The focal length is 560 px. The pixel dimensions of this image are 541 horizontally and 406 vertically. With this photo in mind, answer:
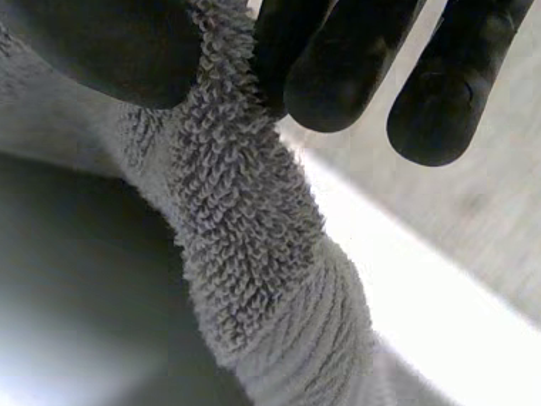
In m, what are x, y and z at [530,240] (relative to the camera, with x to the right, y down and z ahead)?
(0.276, 0.039, 0.606)

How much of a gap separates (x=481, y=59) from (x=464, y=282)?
21.55 inches

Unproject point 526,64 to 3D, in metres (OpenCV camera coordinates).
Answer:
(0.269, -0.146, 0.588)

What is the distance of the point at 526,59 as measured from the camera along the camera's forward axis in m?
0.59

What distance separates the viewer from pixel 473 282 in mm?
629

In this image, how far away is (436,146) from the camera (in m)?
0.11

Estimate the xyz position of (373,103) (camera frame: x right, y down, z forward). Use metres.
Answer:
(0.123, -0.120, 0.669)

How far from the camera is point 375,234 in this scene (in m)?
0.61

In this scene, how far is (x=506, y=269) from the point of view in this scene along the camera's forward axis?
0.62m

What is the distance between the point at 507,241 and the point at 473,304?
8.7 centimetres

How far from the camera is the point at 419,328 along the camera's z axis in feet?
1.61

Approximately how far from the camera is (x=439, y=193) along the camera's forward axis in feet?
2.12

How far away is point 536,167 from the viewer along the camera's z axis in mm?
596

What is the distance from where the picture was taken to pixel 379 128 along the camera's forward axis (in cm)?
67.1
